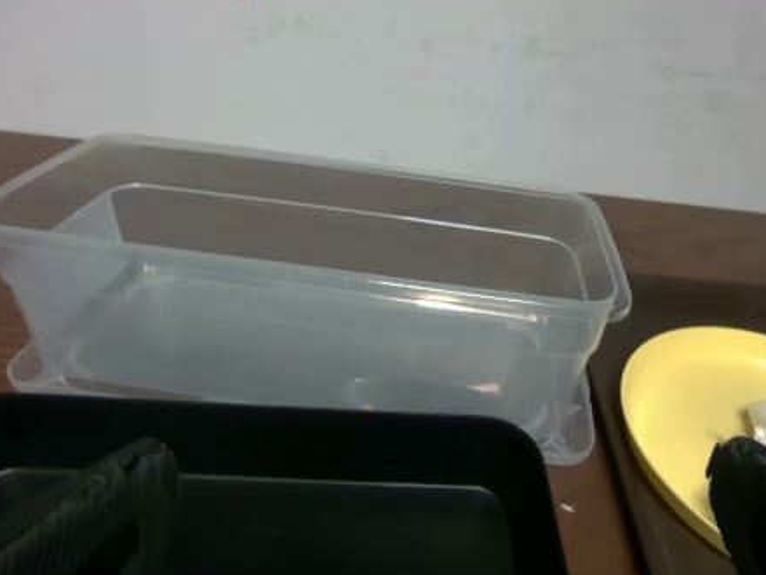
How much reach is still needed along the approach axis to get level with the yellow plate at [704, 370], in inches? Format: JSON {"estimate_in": 9.0}
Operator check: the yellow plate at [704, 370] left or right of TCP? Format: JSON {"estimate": "right"}
